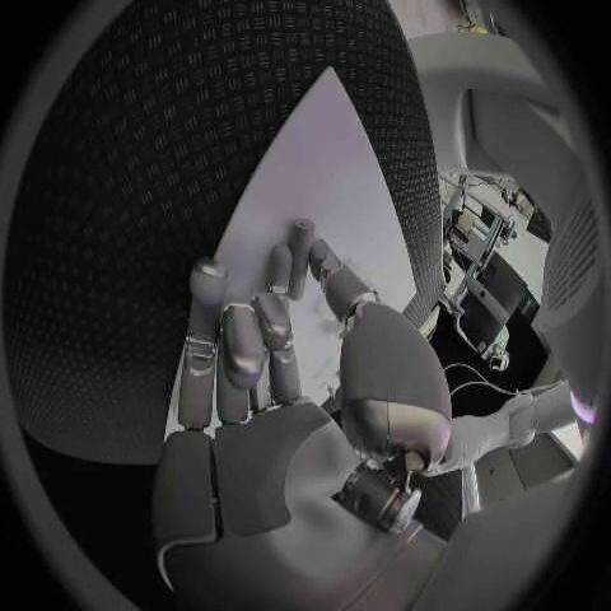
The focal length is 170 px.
[INFO] greater camera distance (point x=432, y=141, point x=168, y=297): Point x=432, y=141
[INFO] camera range to point x=243, y=224: 9.5 centimetres
[INFO] point x=349, y=178 camera depth: 11.0 centimetres
[INFO] point x=260, y=124 depth estimate: 7.1 centimetres
[INFO] front-most of point x=321, y=157, point x=308, y=259: Point x=321, y=157
[INFO] point x=260, y=124–point x=243, y=224 distance: 4.8 centimetres
